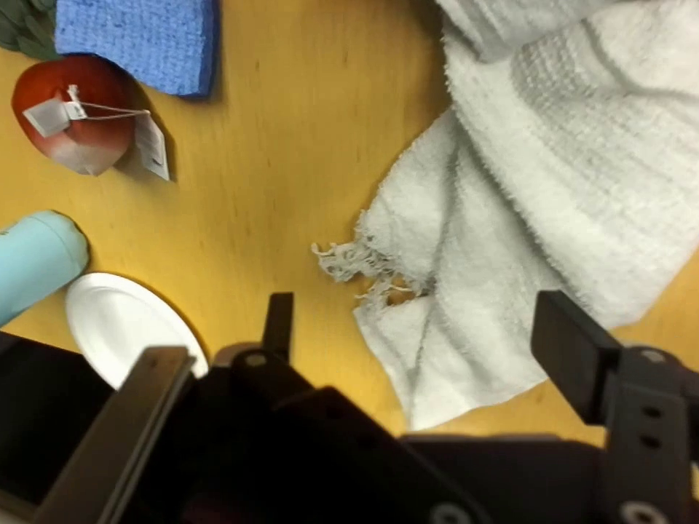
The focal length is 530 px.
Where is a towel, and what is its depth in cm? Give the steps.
Pixel: (559, 188)
Opposite edges: (429, 128), (688, 259)
Apparent size = √((688 - 429)² + (259 - 128)²) = 290 px
Physical size ≈ 14.5 cm
Depth = focal length × physical size / apparent size = 530 × 14.5 / 290 = 26.5 cm
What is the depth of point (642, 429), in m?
0.09
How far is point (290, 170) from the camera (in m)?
0.37
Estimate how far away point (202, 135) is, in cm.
38.7
